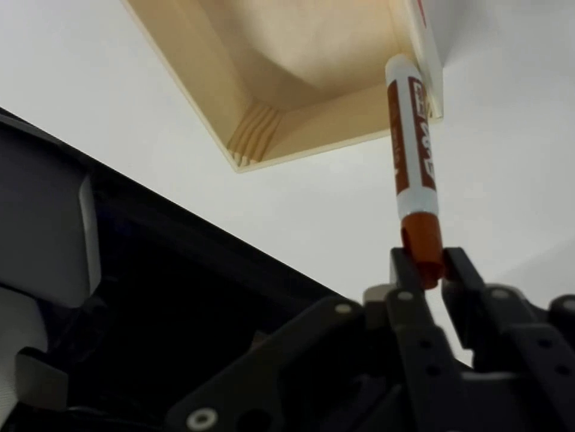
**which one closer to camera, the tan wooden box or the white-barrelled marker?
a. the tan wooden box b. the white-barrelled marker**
b

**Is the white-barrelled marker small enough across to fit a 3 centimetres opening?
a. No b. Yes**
b

